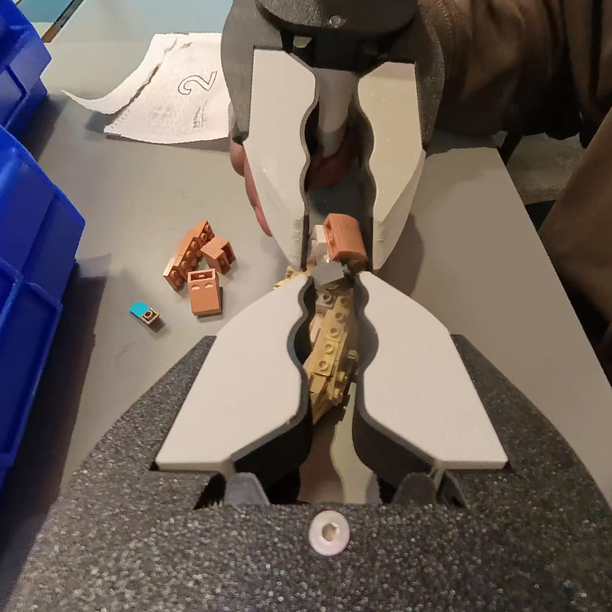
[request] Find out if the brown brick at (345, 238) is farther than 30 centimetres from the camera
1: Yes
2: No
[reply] 2
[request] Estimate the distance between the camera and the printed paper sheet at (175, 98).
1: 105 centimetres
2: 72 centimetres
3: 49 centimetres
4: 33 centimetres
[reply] 4
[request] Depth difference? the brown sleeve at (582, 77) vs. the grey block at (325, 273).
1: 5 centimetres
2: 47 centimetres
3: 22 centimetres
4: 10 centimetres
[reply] 4
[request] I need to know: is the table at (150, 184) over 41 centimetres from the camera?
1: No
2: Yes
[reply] 1
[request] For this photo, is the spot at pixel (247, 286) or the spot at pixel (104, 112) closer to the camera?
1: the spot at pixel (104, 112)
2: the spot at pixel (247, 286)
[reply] 2
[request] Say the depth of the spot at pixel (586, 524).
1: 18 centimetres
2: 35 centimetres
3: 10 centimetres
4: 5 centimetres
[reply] 4
